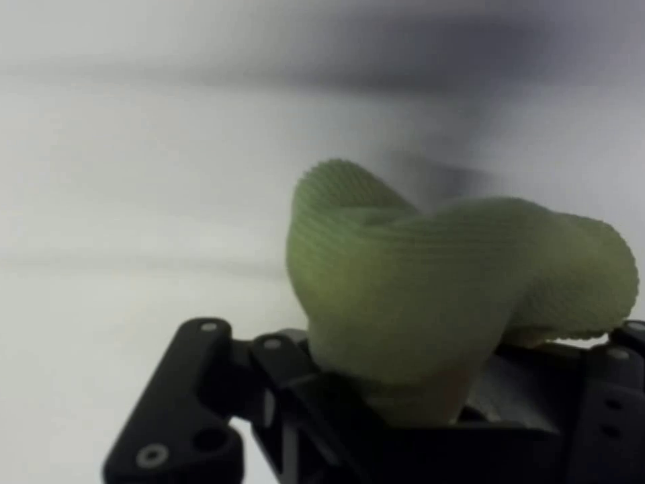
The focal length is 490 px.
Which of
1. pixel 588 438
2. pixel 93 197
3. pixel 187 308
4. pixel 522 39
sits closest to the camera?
pixel 588 438

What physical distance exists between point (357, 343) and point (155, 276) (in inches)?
7.23

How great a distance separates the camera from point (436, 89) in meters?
0.207

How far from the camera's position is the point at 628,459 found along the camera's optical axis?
79mm

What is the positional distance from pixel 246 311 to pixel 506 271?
0.187 metres

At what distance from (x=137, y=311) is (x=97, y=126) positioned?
0.342 feet

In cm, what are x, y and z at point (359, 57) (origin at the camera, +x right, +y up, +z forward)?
(1.5, 7.5, 20.1)

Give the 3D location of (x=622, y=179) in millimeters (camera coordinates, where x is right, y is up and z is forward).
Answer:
(134, 28, 228)

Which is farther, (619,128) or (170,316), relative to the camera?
(170,316)

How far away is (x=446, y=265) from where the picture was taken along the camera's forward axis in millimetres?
95

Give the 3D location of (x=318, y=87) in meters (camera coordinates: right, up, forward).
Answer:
(-0.002, 0.064, 0.206)

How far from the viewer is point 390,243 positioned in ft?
0.306

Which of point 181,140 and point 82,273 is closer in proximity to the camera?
point 181,140

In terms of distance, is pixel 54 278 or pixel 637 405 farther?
pixel 54 278

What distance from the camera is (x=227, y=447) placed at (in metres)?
0.090

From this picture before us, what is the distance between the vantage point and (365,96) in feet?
0.684

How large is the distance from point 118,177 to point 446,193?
153mm

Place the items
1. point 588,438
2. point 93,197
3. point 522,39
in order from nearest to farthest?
point 588,438, point 522,39, point 93,197

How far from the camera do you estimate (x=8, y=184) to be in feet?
0.749

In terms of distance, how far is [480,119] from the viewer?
214 mm

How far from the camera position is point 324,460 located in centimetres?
8.8

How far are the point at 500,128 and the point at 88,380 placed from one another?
0.881 ft

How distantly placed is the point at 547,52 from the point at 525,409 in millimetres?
158
